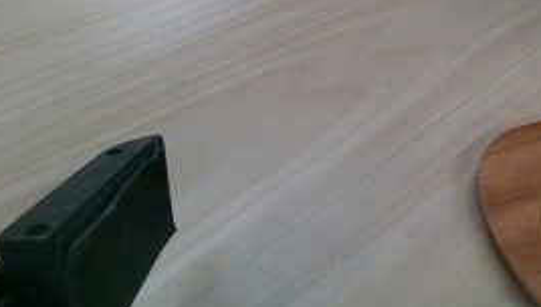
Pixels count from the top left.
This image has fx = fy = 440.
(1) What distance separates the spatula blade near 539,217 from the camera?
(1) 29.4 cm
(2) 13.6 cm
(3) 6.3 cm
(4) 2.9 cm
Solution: 2
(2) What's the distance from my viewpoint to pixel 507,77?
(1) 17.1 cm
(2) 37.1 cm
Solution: 1
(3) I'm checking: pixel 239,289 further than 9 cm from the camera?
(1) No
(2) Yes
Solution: 2
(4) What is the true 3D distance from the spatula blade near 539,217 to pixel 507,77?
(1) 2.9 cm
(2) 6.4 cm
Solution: 2
